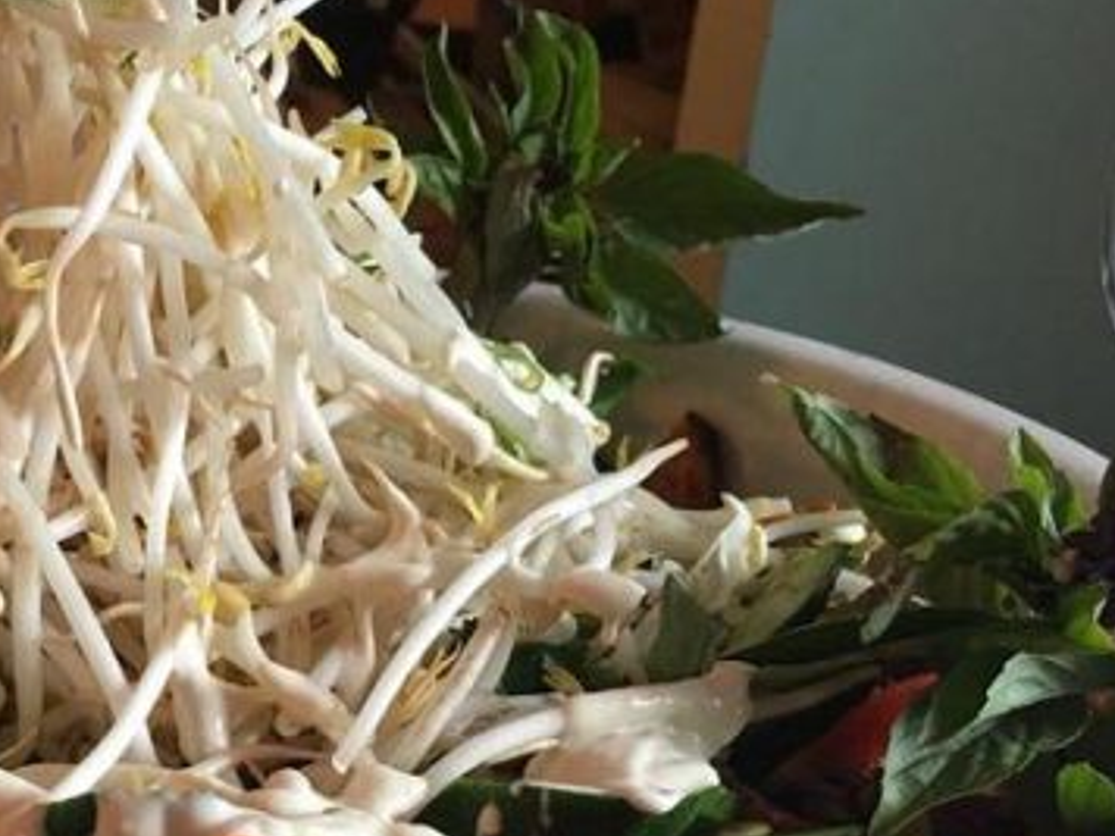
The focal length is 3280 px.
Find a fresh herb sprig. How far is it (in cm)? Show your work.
Position in the image: (580, 192)
Edge pixels: (427, 101), (850, 217)
Size in the image = √((850 − 427)² + (217 − 101)²) = 439 px
Real size ≈ 9.9 cm
Distance = focal length × real size / size in the image = 3280 × 9.9 / 439 = 74.0 cm
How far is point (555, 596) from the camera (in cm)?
58.4
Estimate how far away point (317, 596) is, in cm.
58.0
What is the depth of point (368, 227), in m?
0.616
